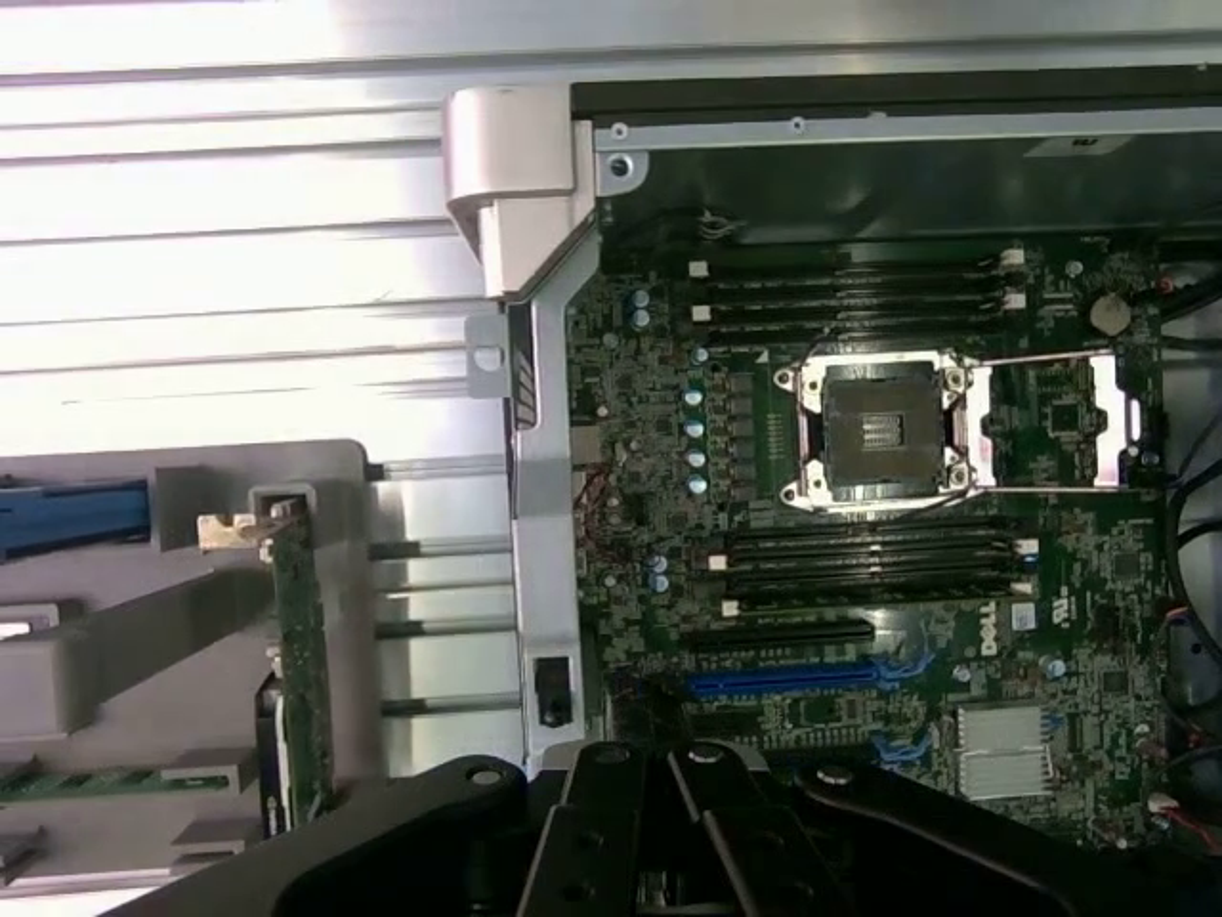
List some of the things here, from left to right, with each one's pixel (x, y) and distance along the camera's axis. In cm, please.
1. blue plastic part: [35, 520], 26.4 cm
2. black memory slot: [720, 298], 35.1 cm
3. black memory slot: [724, 276], 35.2 cm
4. black memory slot: [743, 543], 35.8 cm
5. black memory slot: [776, 597], 35.9 cm
6. black memory slot: [781, 556], 36.0 cm
7. black memory slot: [795, 579], 36.0 cm
8. black memory slot: [842, 631], 36.1 cm
9. blue plastic part: [869, 673], 35.9 cm
10. metal CPU socket: [886, 426], 36.0 cm
11. blue plastic part: [888, 753], 35.9 cm
12. black memory slot: [905, 308], 35.8 cm
13. black memory slot: [915, 331], 35.9 cm
14. black memory slot: [972, 553], 36.1 cm
15. green motherboard: [999, 648], 36.7 cm

